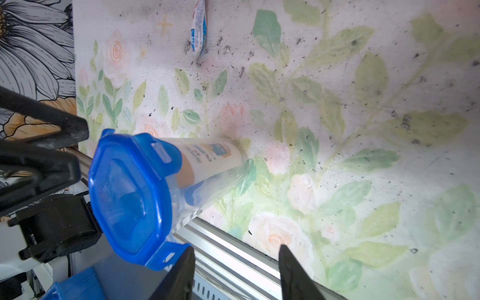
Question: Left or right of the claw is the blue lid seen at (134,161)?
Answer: left

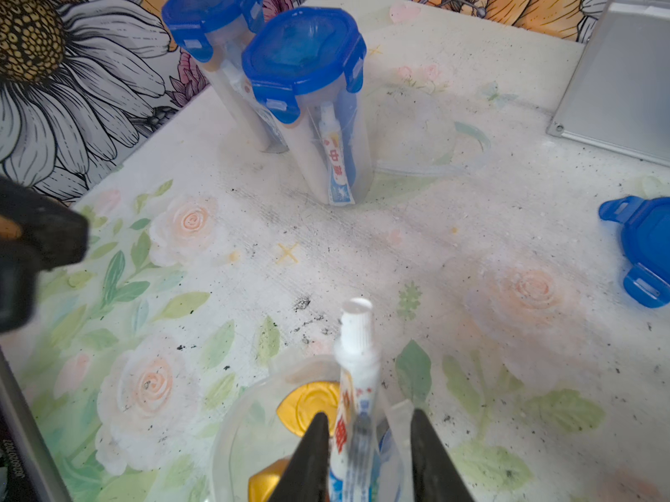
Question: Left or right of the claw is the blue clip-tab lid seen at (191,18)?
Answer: left

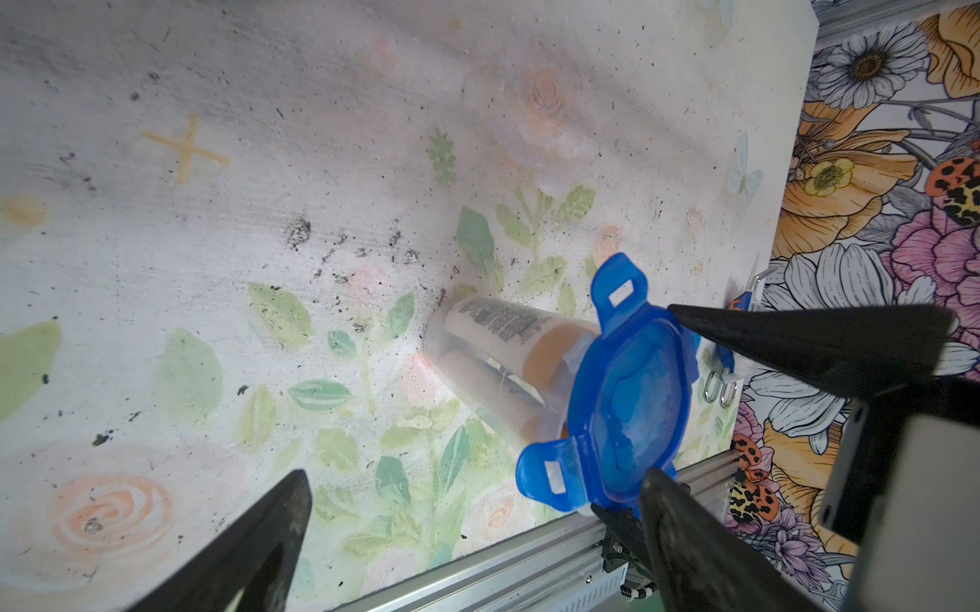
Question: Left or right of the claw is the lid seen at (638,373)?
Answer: right

